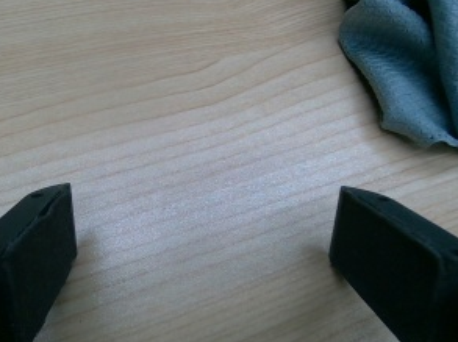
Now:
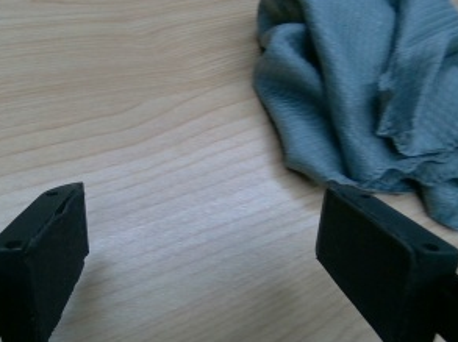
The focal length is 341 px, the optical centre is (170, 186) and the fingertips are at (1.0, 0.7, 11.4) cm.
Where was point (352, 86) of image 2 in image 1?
out of view
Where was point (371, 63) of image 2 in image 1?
out of view
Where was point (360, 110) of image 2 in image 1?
out of view
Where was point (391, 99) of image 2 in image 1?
out of view
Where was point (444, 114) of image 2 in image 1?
out of view
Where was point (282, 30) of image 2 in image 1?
out of view
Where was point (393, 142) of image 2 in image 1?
out of view
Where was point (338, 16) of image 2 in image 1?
out of view
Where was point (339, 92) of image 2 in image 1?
[455, 41]
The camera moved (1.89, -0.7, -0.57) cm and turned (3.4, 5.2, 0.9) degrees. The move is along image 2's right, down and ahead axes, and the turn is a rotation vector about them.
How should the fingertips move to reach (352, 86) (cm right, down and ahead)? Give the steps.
Match in image 1: out of view, so can't triangulate
Depth by eye ≈ 13.1 cm
Right of the camera = (x − centre x) × depth / focal length = (352 − 170) × 13.1 / 341 = 7.0 cm
Down from the camera = (y − centre y) × depth / focal length = (86 − 186) × 13.1 / 341 = -3.8 cm
From the fingertips = (right, down, depth) − fingertips = (7.0, -3.8, 13.1) − (1.0, 0.7, 11.4) = (6.0, -4.5, 1.7) cm
Between the fingers? no
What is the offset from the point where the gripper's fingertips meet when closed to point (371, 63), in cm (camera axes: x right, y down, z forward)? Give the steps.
Match in image 1: out of view, so can't triangulate
Depth by eye ≈ 13.6 cm
Right of the camera = (x − centre x) × depth / focal length = (371 − 170) × 13.6 / 341 = 8.0 cm
Down from the camera = (y − centre y) × depth / focal length = (63 − 186) × 13.6 / 341 = -4.9 cm
From the fingertips = (right, down, depth) − fingertips = (8.0, -4.9, 13.6) − (1.0, 0.7, 11.4) = (7.0, -5.6, 2.2) cm
Between the fingers? no
